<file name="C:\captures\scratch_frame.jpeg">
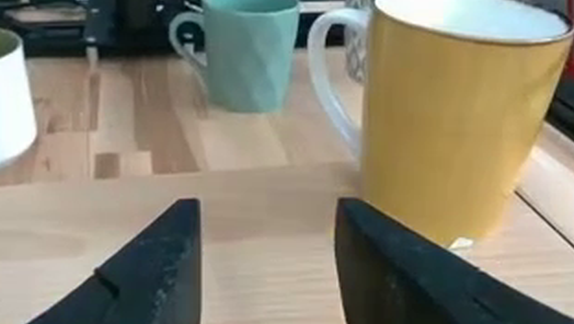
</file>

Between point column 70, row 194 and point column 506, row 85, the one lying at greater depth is point column 70, row 194.
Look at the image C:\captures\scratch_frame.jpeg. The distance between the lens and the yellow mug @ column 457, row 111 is 279 mm.
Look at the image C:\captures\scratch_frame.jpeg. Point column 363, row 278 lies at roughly 94 mm from the camera.
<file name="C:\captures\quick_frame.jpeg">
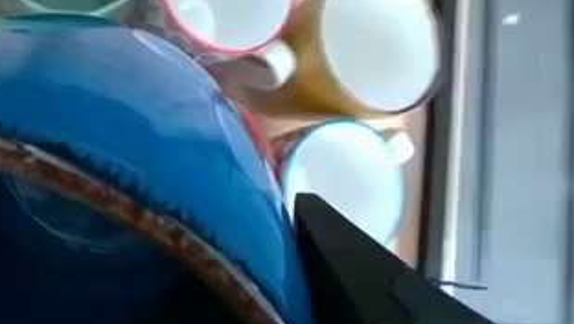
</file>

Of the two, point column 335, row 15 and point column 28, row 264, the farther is point column 335, row 15.
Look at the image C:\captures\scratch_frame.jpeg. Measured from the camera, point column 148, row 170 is 457 mm away.
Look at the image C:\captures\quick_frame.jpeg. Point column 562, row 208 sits 1993 mm from the camera.
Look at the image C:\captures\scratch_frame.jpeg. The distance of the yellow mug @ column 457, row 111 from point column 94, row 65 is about 459 mm.
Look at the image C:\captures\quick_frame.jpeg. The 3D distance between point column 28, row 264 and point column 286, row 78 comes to 245 mm.
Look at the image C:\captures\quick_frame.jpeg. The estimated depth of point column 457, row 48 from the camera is 606 mm.
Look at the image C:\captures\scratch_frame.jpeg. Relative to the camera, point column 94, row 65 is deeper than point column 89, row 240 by 318 mm.
